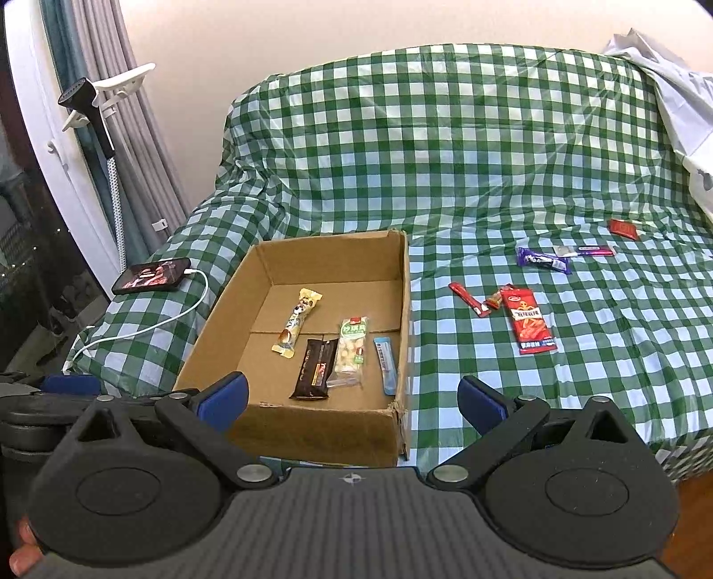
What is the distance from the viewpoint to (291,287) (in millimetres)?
633

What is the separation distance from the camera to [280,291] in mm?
628

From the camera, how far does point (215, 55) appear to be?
74.9 cm

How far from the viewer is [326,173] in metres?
0.787

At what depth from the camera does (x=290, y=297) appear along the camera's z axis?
0.612m

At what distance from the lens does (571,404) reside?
355 mm

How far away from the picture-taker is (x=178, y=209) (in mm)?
1066

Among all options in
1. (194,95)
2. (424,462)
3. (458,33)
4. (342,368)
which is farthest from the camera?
(194,95)

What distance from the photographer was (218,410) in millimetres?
106

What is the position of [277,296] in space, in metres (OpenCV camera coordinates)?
(-0.141, -0.003, 0.619)

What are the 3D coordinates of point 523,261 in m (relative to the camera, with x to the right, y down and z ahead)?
(0.332, -0.072, 0.586)

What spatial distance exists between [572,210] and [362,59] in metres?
0.622

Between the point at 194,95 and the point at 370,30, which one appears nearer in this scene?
the point at 370,30

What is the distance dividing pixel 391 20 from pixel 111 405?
0.951 metres

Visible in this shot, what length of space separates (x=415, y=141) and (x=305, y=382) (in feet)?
1.936

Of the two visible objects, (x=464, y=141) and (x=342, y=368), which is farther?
(x=464, y=141)

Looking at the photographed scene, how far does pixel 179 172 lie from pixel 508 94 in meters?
1.091

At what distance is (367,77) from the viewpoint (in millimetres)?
665

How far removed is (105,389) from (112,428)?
1.393 ft

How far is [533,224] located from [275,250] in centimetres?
56.3

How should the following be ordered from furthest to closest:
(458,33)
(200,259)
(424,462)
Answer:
(458,33), (200,259), (424,462)

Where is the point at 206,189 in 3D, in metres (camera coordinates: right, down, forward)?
(-0.527, -0.393, 1.083)

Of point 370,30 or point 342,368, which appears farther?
point 370,30
